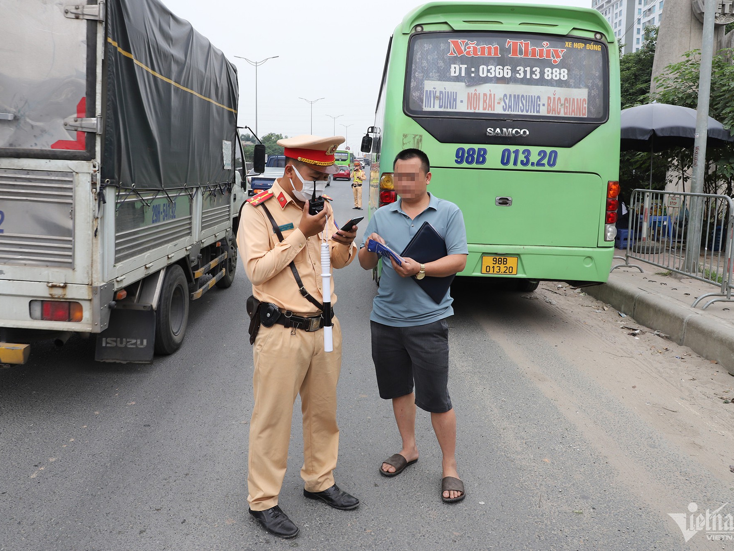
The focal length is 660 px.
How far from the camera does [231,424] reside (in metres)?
4.46

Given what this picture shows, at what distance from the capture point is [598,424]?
453 centimetres

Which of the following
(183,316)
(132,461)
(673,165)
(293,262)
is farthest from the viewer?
(673,165)

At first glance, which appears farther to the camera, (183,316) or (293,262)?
(183,316)

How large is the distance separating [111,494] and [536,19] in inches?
230

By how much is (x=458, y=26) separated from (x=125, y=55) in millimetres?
3455

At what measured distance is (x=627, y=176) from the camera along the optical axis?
13.9m

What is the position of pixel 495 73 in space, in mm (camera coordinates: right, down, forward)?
(1325, -2077, 6753)

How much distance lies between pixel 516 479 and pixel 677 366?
3.04m

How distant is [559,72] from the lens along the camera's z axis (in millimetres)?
6758

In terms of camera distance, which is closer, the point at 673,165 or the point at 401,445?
the point at 401,445

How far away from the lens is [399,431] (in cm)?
421

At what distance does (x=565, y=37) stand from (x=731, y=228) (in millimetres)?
2767

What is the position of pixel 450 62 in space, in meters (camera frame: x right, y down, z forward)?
(0.86, -2.20, 6.77)

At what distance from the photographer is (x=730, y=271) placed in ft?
23.4

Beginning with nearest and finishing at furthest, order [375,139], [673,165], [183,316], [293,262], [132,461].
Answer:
[293,262]
[132,461]
[183,316]
[375,139]
[673,165]

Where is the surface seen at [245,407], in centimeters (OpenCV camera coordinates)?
(-88, 96, 478)

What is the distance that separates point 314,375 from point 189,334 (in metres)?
3.92

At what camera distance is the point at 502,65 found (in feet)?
22.1

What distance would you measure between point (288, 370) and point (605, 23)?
5538mm

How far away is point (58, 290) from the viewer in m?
4.40

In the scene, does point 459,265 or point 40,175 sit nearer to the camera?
point 459,265

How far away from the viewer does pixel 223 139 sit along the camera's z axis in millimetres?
8515
